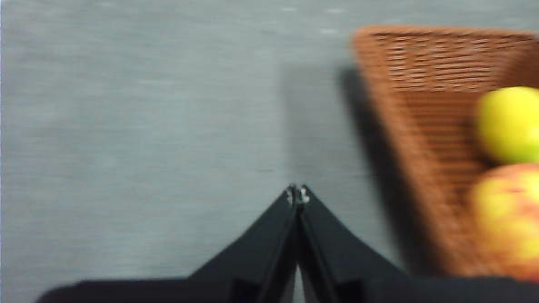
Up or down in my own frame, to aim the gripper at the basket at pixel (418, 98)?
down
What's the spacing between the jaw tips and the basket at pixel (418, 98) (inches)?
10.9 in
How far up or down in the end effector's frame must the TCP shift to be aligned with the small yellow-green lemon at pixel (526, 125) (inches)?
down by 1.2 in
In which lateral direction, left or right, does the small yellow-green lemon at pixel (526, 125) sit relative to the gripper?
right
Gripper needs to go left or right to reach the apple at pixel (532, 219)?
right
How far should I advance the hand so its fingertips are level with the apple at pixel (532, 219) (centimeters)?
6.9 cm
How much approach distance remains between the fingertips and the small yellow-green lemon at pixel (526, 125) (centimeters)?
14.0 cm
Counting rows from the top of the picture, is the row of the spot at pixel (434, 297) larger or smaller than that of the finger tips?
larger
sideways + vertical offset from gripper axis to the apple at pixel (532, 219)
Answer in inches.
right by 4.8 in / down by 2.2 in
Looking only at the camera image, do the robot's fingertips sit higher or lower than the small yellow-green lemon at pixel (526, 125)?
lower
